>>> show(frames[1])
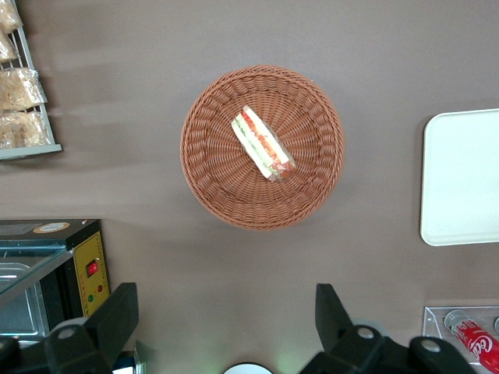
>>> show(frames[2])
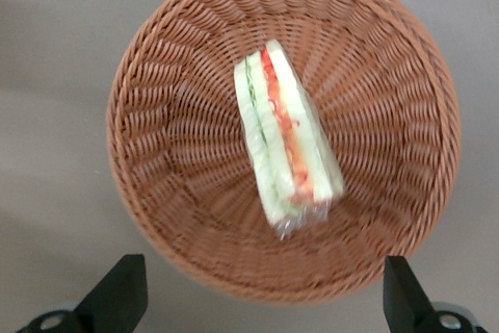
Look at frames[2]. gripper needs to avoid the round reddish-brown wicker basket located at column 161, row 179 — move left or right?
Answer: right
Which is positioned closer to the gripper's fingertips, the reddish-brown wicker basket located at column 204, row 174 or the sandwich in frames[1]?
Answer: the sandwich
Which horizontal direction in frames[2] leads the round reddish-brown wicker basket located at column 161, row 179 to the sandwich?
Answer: right
